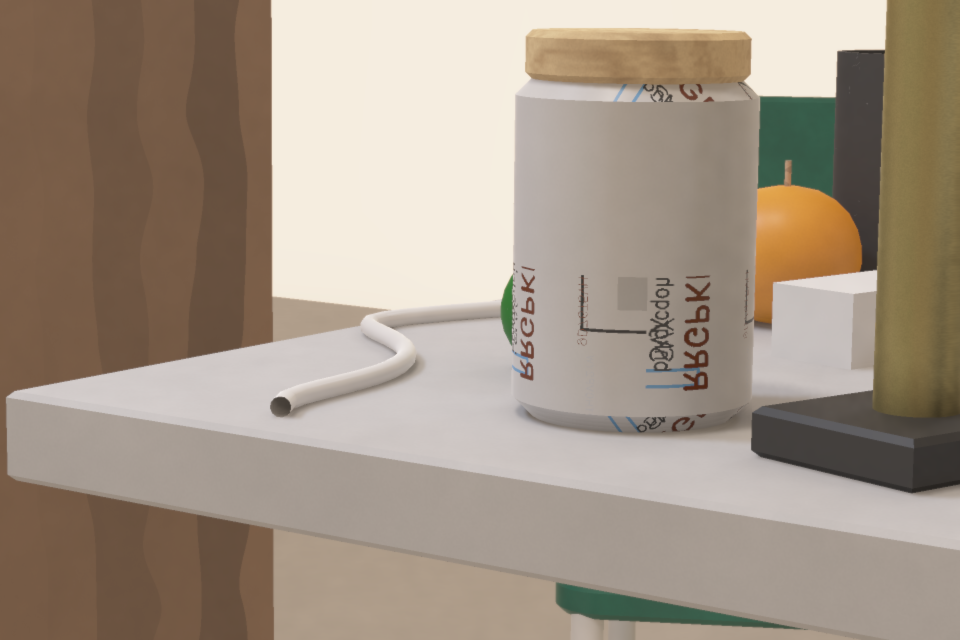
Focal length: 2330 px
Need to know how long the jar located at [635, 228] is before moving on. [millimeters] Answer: about 121 millimetres
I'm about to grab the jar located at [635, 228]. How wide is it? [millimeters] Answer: about 74 millimetres
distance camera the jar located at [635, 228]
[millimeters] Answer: about 692 millimetres
